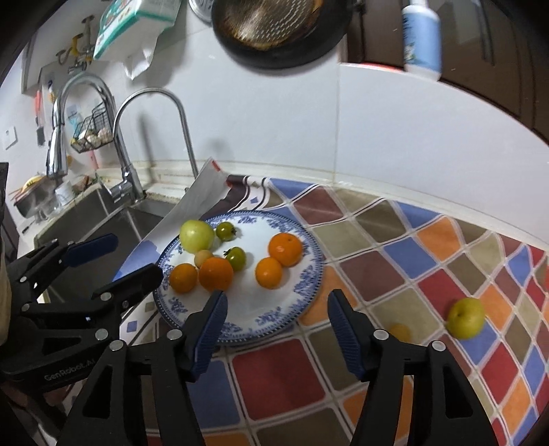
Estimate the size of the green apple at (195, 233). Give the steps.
True size: about 4.4 cm
Edges: (190, 219), (201, 250)
Size in the image = sqrt((201 - 190)^2 + (250 - 219)^2) = 33 px
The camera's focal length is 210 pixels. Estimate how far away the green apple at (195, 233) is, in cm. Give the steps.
Distance = focal length * true size / size in the image = 210 * 4.4 / 33 = 28.0 cm
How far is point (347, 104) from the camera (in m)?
0.259
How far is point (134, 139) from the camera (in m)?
0.494
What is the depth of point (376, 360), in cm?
6.5
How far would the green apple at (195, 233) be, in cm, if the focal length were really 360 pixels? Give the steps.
Distance = focal length * true size / size in the image = 360 * 4.4 / 33 = 48.0 cm
